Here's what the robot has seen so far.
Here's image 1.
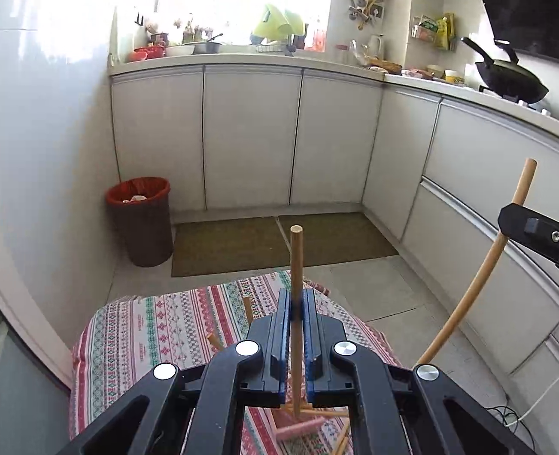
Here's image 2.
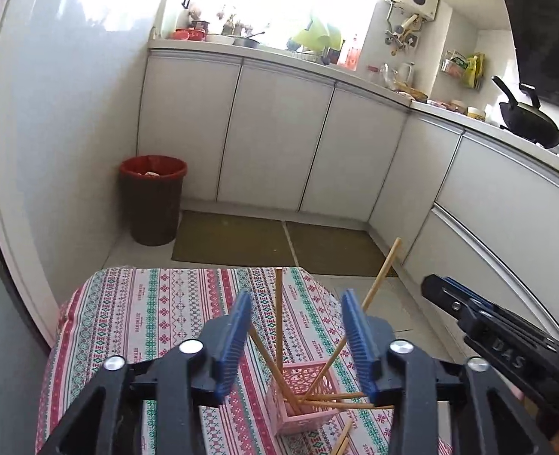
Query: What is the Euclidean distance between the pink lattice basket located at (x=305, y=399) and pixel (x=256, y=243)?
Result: approximately 88.5 cm
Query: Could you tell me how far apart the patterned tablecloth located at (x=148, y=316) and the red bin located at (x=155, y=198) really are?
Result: approximately 56.1 cm
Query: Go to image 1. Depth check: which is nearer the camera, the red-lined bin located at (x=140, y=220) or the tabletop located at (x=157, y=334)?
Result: the tabletop
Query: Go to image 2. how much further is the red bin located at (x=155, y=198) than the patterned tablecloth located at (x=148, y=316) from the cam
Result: approximately 45.3 cm
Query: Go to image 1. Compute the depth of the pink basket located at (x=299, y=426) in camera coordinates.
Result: approximately 24.8 cm
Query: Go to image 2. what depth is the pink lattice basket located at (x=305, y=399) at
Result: approximately 28.1 cm
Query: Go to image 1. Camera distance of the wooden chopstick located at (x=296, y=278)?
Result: approximately 12.0 cm
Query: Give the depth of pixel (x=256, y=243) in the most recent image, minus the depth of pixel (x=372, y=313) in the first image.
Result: 29.0 cm
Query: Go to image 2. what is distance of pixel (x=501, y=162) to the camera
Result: approximately 60.6 cm
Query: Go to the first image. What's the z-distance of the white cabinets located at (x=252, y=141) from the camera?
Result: approximately 108.3 cm
